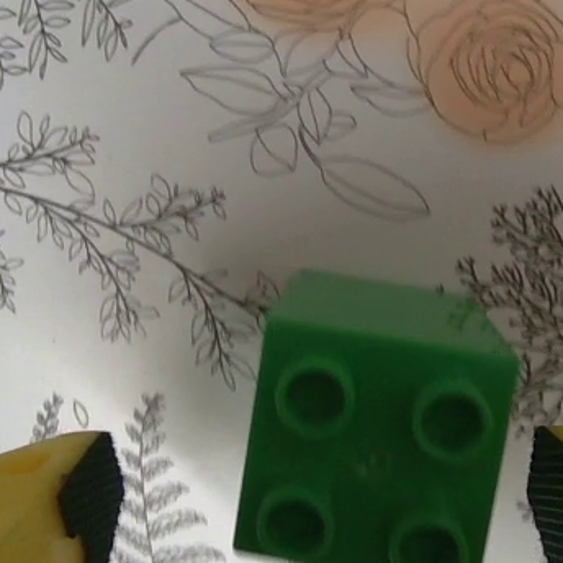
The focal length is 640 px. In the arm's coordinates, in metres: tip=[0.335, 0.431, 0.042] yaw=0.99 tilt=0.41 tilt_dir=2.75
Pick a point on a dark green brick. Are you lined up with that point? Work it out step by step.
Dark green brick: pixel (385, 387)
Spot straight below the gripper: (327, 458)
Gap right in the picture ≈ 0.008 m
Gap up in the picture ≈ 0.016 m
Picture right, in the arm's axes = (cos(yaw), sin(yaw)) = (cos(0.99), sin(0.99)) = (0.549, 0.836)
Picture up, in the arm's axes = (-sin(yaw), cos(yaw)) = (-0.836, 0.549)
Move = gap right × picture right + gap up × picture up = 0.008 × (0.549, 0.836) + 0.016 × (-0.836, 0.549) = (-0.009, 0.015) m
New position = tip + move = (0.335, 0.431) + (-0.009, 0.015) = (0.326, 0.446) m
Length of the move = √((-0.009)² + 0.015²) = 0.017 m
Lined up (within 0.02 m)? 0.017 < 0.02, so yes
